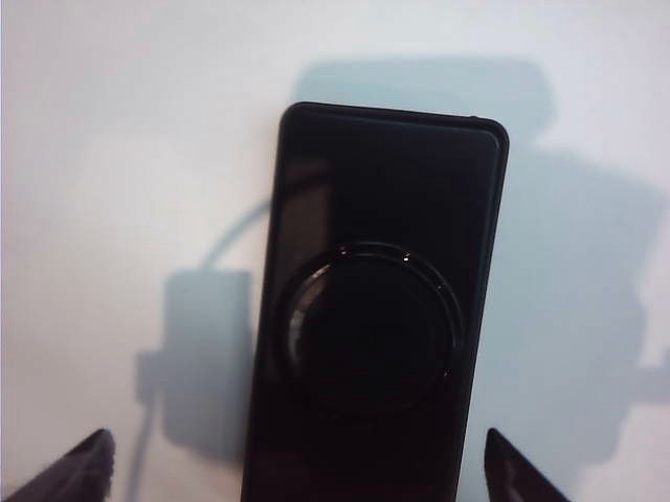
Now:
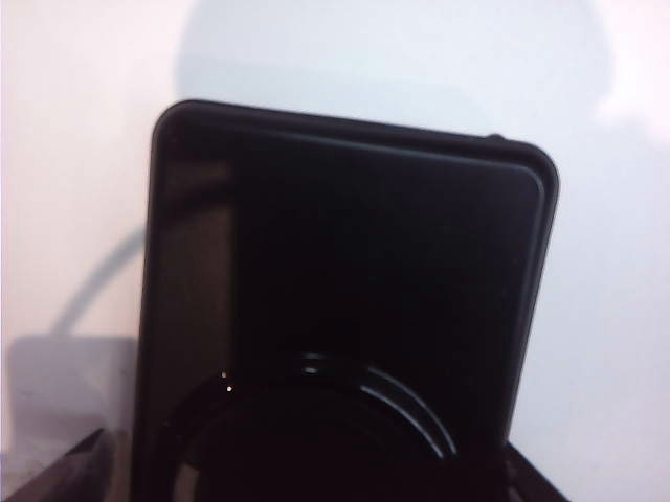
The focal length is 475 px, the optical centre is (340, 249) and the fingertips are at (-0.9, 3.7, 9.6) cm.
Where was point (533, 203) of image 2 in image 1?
[493, 152]
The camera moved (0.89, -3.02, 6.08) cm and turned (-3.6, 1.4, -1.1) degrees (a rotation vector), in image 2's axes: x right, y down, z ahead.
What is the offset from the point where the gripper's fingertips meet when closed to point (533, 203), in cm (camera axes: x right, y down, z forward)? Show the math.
In image 1: (493, 152)
Lens distortion: small
With the camera's turn undone = (493, 152) rotated by (3.6, -1.4, 1.1) degrees = (485, 124)
Disparity in y = 124 - 203 = -79 px
Pixels from centre = 124 - 249 = -125 px
Depth = (focal length * move down - pixels from centre * move ahead) / disparity = (475 * (-3.02) - (-125) * 6.08) / (-79) = (-1434.5 - (-760)) / (-79) = -674.5 / (-79) = 8.5 cm
Right of the camera = (x - centre x) * depth / focal length = (533 - 340) * 8.5 / 475 = 3.5 cm
Down from the camera = (y - centre y) * depth / focal length = (203 - 249) * 8.5 / 475 = -0.8 cm
Offset = (right, down, depth) - fingertips = (3.5, -0.8, 8.5) - (-0.9, 3.7, 9.6) = (4.4, -4.5, -1.1) cm
If I closed now, would that point be between the fingertips? no
